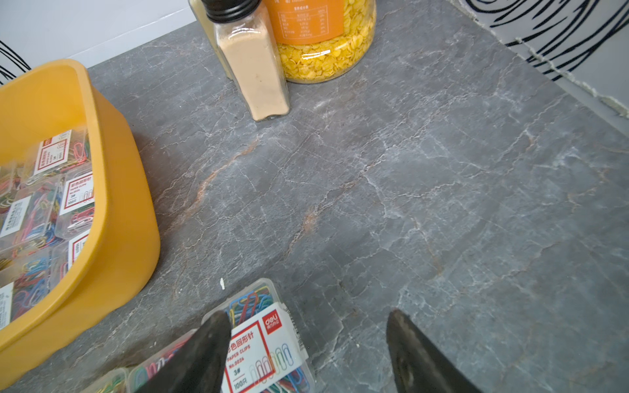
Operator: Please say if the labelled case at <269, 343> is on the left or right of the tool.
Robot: I'm going with left.
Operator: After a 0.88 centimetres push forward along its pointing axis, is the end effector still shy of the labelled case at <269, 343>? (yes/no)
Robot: yes
